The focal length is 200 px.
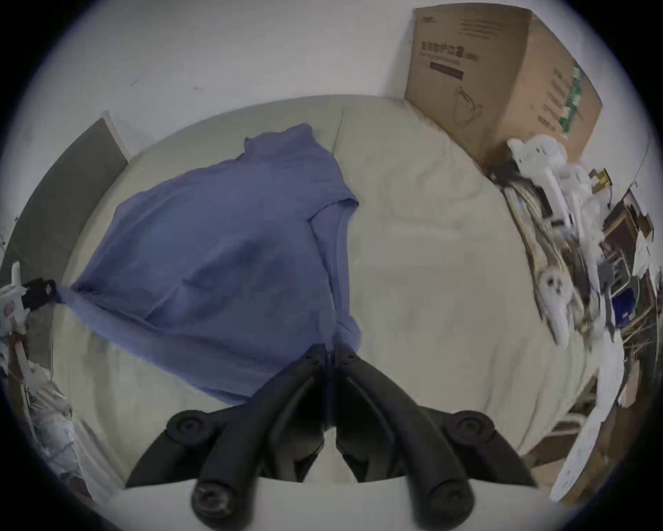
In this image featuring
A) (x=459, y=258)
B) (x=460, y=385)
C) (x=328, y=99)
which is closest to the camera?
(x=460, y=385)

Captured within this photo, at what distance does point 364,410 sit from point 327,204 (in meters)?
0.254

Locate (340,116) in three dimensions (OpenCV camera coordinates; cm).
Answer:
(2.6, -43.7, 47.5)

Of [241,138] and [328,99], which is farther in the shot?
[328,99]

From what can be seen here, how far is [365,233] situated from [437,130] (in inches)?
20.10

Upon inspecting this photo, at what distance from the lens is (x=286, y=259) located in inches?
9.04

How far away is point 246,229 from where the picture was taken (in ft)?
0.823

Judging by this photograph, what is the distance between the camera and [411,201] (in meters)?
0.287

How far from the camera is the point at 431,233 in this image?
0.256 m

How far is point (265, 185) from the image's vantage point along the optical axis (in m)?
0.286

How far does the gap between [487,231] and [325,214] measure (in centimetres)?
26.8

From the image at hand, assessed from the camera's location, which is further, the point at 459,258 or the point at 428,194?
the point at 428,194

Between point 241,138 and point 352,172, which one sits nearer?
point 352,172

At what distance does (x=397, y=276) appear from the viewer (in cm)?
22.4

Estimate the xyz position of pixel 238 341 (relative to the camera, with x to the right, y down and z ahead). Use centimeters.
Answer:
(-9.9, 8.0, 18.6)

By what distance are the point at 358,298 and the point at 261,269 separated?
119 millimetres

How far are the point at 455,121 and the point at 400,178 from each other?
392 millimetres

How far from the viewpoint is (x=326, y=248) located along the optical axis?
0.778 ft

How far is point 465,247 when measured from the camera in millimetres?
244

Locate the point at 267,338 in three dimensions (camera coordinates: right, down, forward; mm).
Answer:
(-66, 74, 187)

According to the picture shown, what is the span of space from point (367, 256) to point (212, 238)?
21.5cm

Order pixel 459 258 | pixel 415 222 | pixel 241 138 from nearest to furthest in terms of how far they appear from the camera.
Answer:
pixel 459 258 → pixel 415 222 → pixel 241 138

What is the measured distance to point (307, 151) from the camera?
1.110 feet
